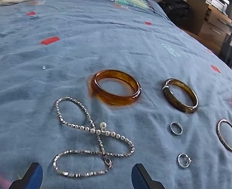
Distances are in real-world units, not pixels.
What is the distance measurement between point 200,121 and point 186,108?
0.032 m

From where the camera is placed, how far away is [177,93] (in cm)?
27.4

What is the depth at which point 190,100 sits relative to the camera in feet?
0.894

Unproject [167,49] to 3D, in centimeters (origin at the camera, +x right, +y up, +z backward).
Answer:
(16.3, 14.3, -46.7)

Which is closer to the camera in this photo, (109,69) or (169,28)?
(109,69)

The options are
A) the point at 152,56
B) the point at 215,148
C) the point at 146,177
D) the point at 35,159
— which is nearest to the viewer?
the point at 146,177

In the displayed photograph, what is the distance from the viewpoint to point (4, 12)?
0.595 meters

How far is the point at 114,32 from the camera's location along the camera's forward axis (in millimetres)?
456

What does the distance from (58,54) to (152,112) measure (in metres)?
0.199

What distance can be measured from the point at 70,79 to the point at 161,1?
1774 millimetres

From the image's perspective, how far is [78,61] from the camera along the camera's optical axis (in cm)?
27.6

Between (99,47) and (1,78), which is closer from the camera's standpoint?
(1,78)

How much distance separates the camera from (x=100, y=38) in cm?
38.9

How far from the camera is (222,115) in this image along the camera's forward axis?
0.268 m

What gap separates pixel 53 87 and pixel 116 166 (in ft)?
0.444

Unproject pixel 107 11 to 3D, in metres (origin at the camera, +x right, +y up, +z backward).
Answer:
(-0.024, 0.428, -0.740)

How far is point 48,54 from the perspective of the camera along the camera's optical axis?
0.909ft
